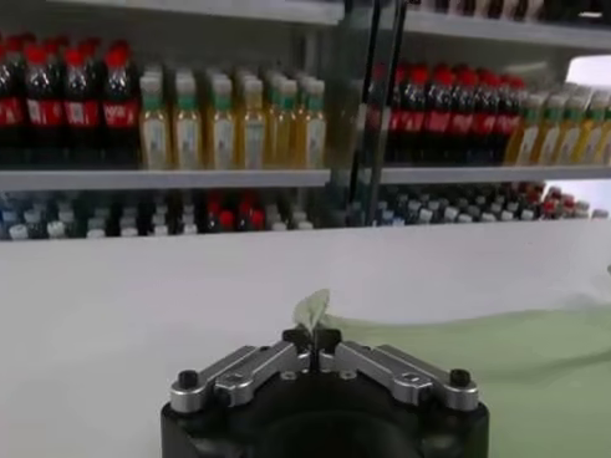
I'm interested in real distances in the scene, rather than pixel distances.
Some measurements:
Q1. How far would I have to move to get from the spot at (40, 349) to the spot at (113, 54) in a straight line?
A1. Estimated: 0.689m.

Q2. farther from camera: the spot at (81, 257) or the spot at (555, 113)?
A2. I think the spot at (555, 113).

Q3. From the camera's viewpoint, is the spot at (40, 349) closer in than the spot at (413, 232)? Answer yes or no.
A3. yes

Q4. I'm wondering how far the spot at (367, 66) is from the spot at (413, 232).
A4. approx 0.441m

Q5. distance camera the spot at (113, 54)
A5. Looks like 0.793m.

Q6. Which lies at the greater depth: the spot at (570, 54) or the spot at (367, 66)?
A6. The spot at (570, 54) sits farther back.

